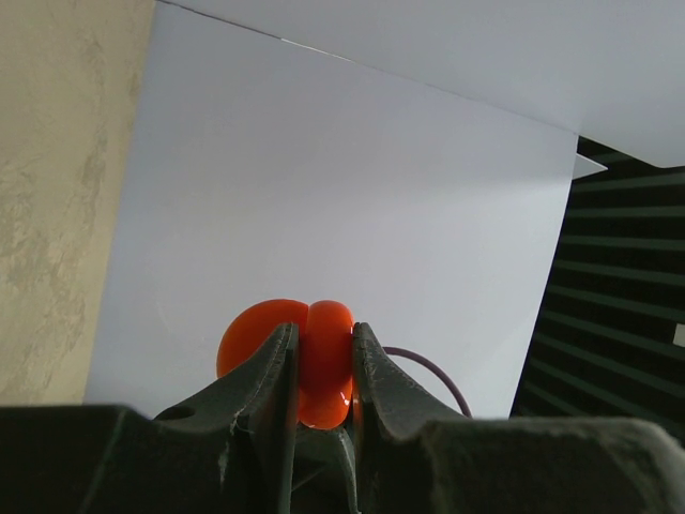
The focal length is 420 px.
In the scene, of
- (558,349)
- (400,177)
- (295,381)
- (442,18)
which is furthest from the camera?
(558,349)

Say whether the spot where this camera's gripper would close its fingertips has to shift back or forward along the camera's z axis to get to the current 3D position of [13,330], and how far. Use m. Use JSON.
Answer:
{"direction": "forward", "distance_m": 0.243}

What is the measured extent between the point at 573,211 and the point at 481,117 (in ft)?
5.695

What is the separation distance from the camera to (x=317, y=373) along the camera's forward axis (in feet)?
0.438

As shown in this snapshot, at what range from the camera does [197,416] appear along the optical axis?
0.068 meters

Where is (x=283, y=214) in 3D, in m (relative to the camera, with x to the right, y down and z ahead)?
(-0.122, -0.086, 0.783)

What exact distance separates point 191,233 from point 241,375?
0.693m

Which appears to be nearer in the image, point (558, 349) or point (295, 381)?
point (295, 381)

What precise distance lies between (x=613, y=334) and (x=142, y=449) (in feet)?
7.937

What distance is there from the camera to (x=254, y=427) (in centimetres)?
7.5

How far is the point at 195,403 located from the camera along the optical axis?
0.076 m

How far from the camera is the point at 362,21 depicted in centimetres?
67.0

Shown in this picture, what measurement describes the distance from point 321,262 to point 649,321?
70.66 inches

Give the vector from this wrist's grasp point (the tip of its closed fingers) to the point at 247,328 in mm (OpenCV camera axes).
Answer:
(-30, 1, 10)

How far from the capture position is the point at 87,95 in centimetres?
46.2

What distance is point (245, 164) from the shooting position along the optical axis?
2.485ft

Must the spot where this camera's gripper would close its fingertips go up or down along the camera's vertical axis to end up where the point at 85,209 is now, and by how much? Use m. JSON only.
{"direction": "up", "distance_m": 0.090}

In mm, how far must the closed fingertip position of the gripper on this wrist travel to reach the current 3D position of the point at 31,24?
372

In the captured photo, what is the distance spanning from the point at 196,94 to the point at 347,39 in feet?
0.930

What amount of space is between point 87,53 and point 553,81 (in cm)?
73.1

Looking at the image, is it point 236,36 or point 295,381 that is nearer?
point 295,381

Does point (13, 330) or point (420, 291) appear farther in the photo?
point (420, 291)

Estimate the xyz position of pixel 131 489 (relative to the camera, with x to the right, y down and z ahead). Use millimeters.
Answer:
(-21, 22, 40)

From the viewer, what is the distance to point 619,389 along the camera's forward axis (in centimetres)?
196.5

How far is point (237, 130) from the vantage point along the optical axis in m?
0.750

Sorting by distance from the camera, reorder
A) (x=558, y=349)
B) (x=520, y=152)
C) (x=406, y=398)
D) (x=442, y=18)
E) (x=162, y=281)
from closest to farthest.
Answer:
(x=406, y=398) < (x=442, y=18) < (x=162, y=281) < (x=520, y=152) < (x=558, y=349)

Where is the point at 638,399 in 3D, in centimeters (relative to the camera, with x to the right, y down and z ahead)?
(131.9, 63.2, 186.8)
